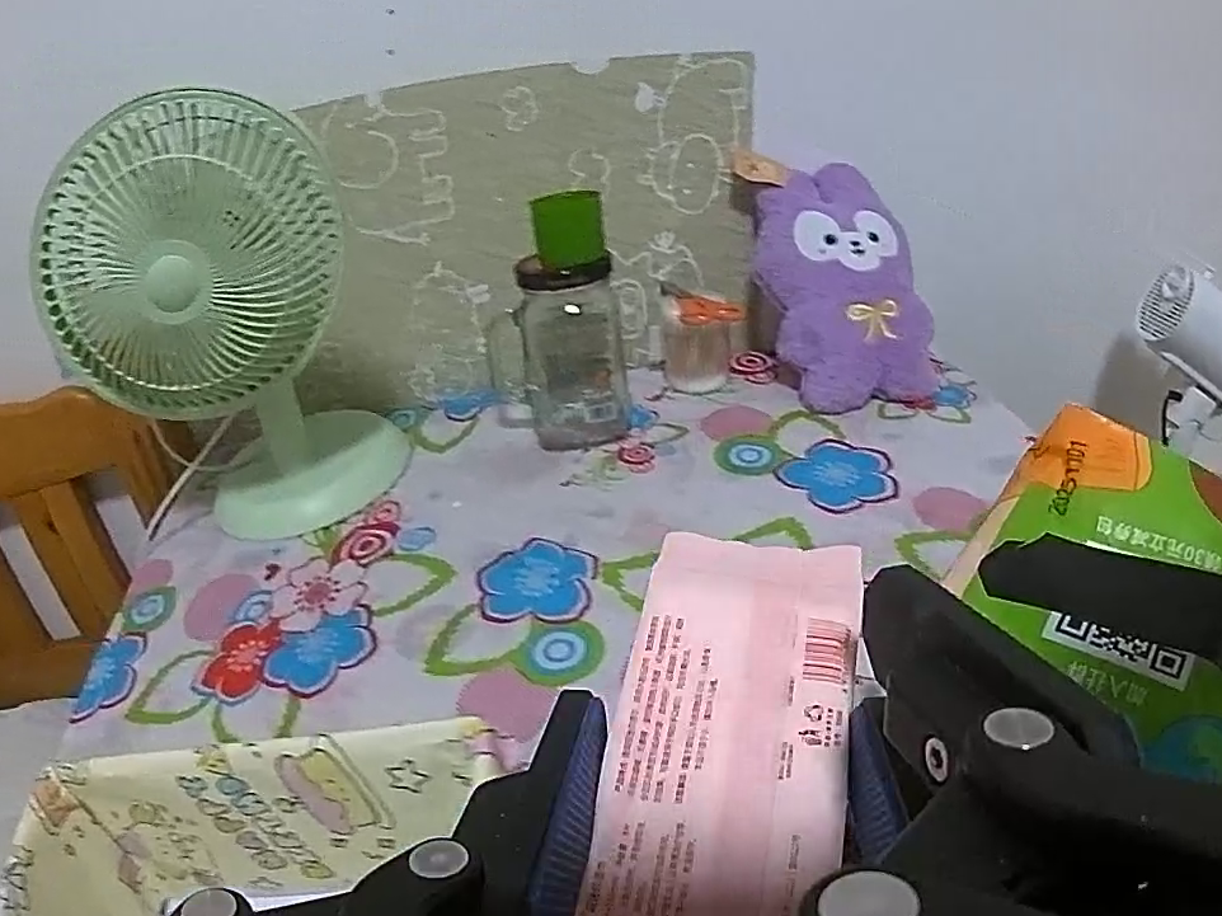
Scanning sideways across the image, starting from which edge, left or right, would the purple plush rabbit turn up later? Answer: Left
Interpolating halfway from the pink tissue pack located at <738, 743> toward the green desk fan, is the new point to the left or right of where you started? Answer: Left
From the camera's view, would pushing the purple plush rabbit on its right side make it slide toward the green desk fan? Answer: Yes
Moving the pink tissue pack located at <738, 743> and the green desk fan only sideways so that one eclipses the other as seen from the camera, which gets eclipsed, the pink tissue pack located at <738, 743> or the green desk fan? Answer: The green desk fan
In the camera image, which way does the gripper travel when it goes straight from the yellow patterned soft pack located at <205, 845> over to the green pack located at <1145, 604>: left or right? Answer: Right
